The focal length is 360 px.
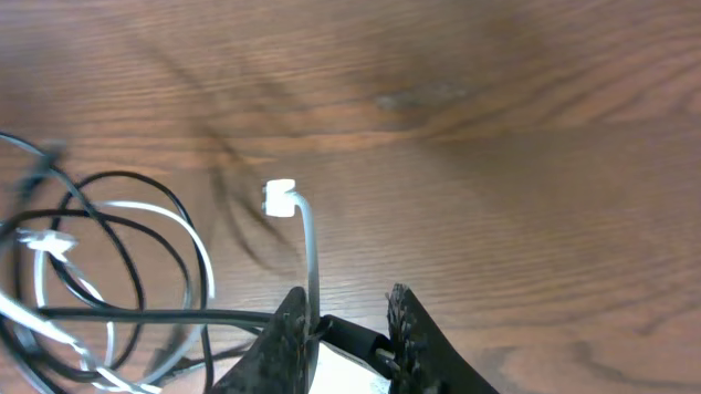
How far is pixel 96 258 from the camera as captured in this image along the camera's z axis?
34.0 cm

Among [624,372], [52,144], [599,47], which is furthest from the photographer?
[52,144]

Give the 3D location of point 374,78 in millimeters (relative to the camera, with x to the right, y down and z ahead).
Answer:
(23, -113, 339)

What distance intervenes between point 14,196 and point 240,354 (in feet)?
0.93

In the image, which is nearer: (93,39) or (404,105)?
(404,105)

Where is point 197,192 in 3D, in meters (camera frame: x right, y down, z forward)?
(-0.146, -0.005, 0.340)

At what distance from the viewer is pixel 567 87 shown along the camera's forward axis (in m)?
0.32

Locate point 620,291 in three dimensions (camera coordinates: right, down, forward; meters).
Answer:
(0.223, 0.078, 0.297)

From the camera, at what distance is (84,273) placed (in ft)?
1.11

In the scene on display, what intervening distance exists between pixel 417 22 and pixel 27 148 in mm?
415

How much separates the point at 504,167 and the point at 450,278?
0.11 metres

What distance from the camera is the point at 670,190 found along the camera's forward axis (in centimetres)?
30.3

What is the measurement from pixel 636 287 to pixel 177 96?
0.45 m

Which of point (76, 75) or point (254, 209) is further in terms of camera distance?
point (76, 75)

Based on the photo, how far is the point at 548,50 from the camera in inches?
12.91

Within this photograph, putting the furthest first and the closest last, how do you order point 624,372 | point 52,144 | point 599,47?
1. point 52,144
2. point 599,47
3. point 624,372

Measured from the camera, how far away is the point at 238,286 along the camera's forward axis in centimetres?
32.5

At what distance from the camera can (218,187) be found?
339mm

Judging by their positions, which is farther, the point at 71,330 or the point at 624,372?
the point at 71,330

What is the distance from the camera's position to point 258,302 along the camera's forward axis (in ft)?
1.06

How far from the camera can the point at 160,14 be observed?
36.9cm

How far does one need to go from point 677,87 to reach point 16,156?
2.080ft

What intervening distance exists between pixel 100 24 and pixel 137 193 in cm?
19.1
